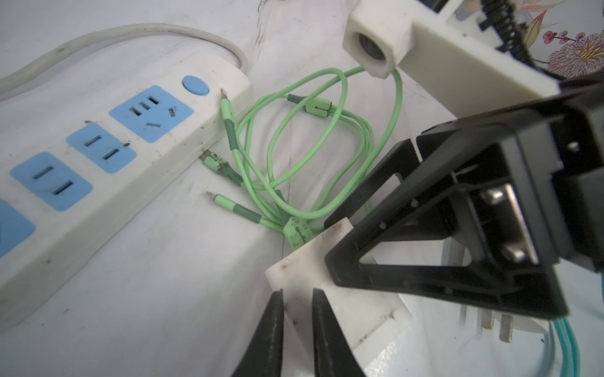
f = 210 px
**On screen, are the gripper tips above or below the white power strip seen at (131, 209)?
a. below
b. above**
a.

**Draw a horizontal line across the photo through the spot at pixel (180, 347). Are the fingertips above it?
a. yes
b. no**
a.

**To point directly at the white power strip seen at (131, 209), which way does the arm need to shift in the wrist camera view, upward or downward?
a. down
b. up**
b.

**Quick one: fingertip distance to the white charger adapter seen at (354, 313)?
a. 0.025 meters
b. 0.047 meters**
a.

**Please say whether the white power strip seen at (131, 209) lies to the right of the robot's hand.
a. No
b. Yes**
a.

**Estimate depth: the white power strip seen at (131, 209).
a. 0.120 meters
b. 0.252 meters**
a.

